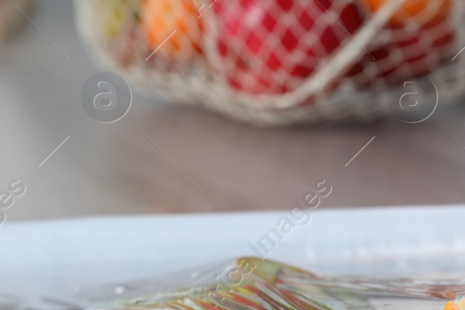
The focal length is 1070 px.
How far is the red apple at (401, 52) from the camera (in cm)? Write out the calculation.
Edges: (351, 67), (449, 56)
True size ≈ 8.9 cm
Size in the image = √((449 - 351)² + (67 - 56)²) = 99 px
Distance from the camera = focal length × true size / size in the image = 1070 × 8.9 / 99 = 96.2 cm
